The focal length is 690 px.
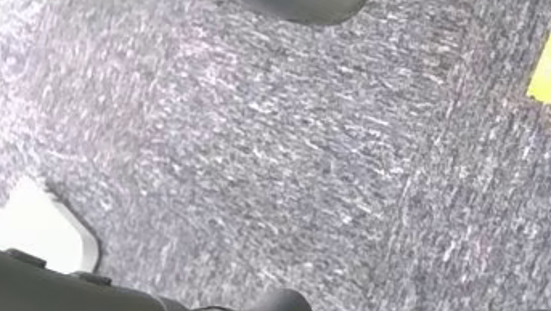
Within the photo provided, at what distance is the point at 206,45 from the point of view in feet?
4.283

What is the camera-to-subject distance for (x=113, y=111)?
1.479 m

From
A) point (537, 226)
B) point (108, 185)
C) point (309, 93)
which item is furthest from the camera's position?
point (108, 185)

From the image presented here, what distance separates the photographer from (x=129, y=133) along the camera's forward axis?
1.423m

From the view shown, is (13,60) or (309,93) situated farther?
(13,60)

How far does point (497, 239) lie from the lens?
0.835 metres

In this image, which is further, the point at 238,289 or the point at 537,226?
the point at 238,289

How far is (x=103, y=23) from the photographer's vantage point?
156.6cm

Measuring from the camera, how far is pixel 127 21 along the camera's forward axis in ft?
4.925

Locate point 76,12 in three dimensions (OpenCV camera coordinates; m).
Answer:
(-0.443, -0.326, 1.654)

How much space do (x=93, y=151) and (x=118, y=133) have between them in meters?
0.084

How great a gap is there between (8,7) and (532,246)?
1555 millimetres

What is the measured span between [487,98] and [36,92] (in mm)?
1183

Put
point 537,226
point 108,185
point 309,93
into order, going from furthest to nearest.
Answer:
point 108,185 → point 309,93 → point 537,226

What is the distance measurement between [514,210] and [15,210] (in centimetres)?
117.0

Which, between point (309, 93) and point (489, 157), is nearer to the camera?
point (489, 157)

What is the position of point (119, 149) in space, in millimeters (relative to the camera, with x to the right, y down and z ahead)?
(-302, -11, 1436)

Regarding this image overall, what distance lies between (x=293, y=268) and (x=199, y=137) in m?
0.333

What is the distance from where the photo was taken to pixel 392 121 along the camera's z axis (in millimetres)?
979

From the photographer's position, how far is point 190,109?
4.273ft

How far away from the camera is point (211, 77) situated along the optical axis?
1.280 metres

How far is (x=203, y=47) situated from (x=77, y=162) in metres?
0.423

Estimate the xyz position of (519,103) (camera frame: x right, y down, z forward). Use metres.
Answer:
(0.310, -0.066, 0.844)
